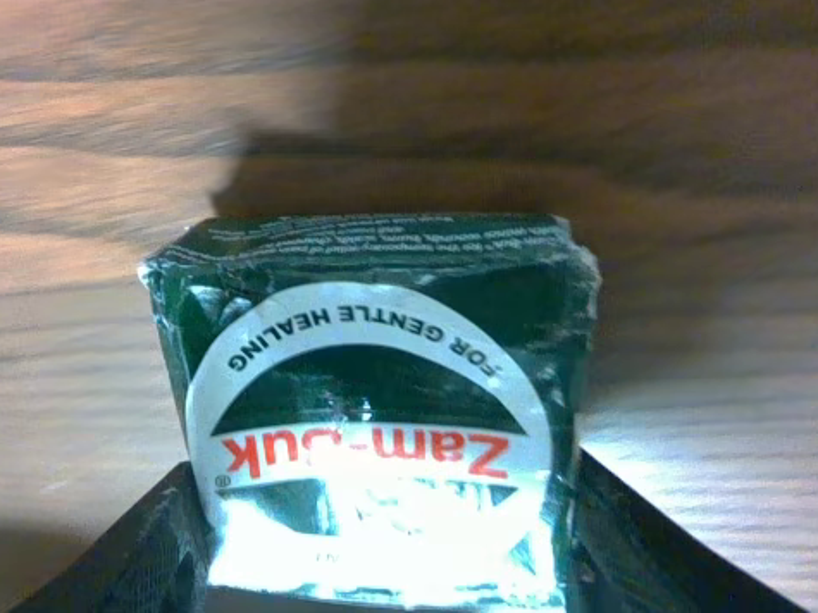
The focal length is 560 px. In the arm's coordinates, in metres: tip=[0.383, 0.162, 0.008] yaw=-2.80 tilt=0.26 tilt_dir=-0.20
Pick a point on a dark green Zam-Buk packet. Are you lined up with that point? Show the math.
Dark green Zam-Buk packet: pixel (376, 336)
Going straight down, the gripper lands at: (364, 505)
Gap right in the image ≈ 0.004 m
Gap up in the image ≈ 0.035 m
Image right, in the arm's axes = (cos(yaw), sin(yaw)) = (cos(-2.80), sin(-2.80)) = (-0.942, -0.335)
Image up, in the arm's axes = (-sin(yaw), cos(yaw)) = (0.335, -0.942)
Move = gap right × image right + gap up × image up = 0.004 × (-0.942, -0.335) + 0.035 × (0.335, -0.942) = (0.008, -0.034) m
New position = tip + move = (0.383, 0.162) + (0.008, -0.034) = (0.391, 0.128) m
Length of the move = √(0.008² + (-0.034)²) = 0.035 m
Lined up (within 0.02 m)? 0.035 ≥ 0.02, so no
